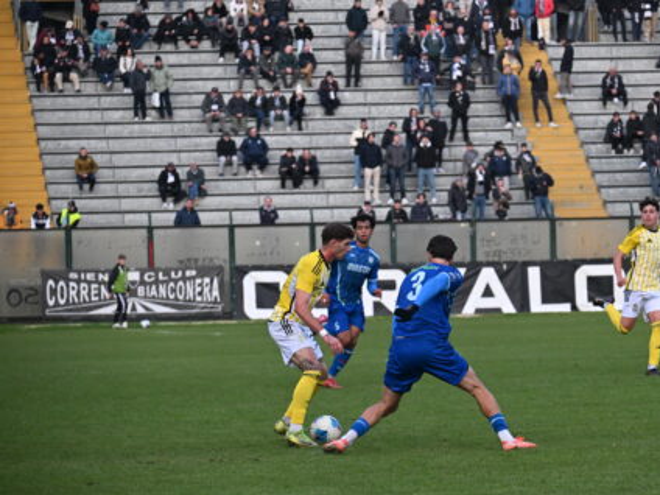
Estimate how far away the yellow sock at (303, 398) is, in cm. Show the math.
Edges: (312, 370), (291, 424)
True size ≈ 41.7 cm
Size in the image = √((312 - 291)² + (424 - 370)²) = 58 px
Focal length ≈ 4590 px
Distance = focal length × true size / size in the image = 4590 × 41.7 / 58 = 3300.1 cm
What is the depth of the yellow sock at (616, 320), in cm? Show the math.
Edges: (608, 303), (624, 334)
True size ≈ 34.1 cm
Size in the image = √((624 - 608)² + (334 - 303)²) = 35 px
Distance = focal length × true size / size in the image = 4590 × 34.1 / 35 = 4472.0 cm
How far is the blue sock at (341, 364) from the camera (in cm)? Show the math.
Edges: (347, 348), (330, 377)
True size ≈ 31.4 cm
Size in the image = √((347 - 330)² + (377 - 348)²) = 34 px
Distance = focal length × true size / size in the image = 4590 × 31.4 / 34 = 4239.0 cm
